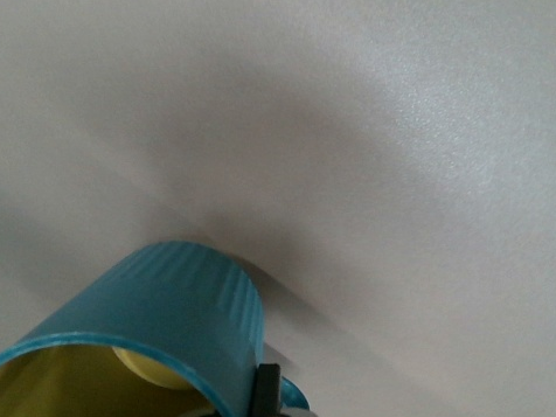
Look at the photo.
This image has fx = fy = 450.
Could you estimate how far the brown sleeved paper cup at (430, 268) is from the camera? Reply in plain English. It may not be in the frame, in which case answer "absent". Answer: absent
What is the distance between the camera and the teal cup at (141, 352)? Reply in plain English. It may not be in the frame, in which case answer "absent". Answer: Roughly 0.114 meters from the viewpoint.
